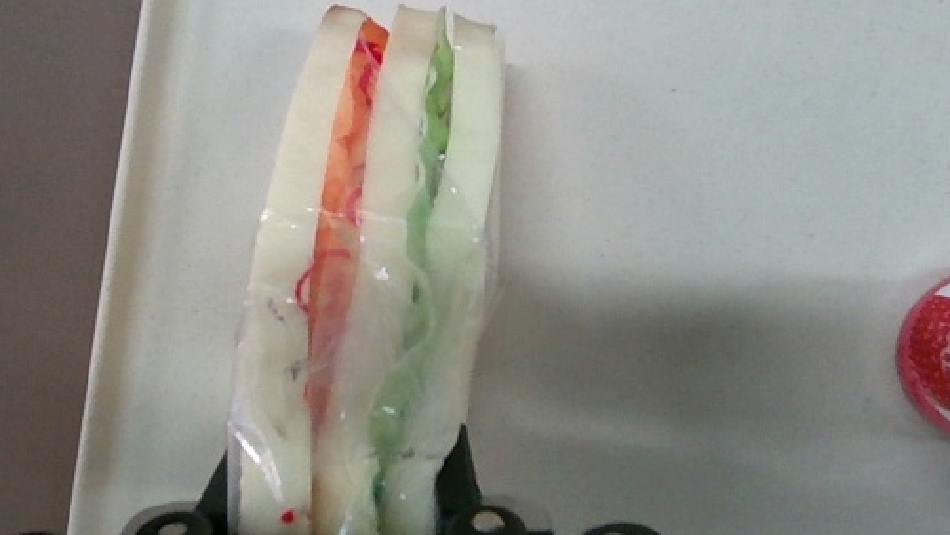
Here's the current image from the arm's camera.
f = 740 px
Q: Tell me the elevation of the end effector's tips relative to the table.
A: About 6.4 cm.
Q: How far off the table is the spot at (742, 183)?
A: About 0.0 cm.
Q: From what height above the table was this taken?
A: About 22.1 cm.
